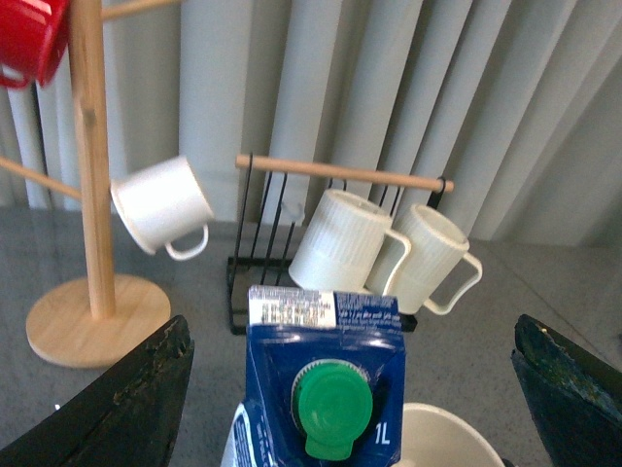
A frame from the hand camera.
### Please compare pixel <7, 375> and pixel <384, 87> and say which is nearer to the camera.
pixel <7, 375>

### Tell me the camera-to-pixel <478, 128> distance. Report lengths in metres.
0.629

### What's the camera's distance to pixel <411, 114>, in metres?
0.571

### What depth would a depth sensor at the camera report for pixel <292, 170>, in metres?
0.389

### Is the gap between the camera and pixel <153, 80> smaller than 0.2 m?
no

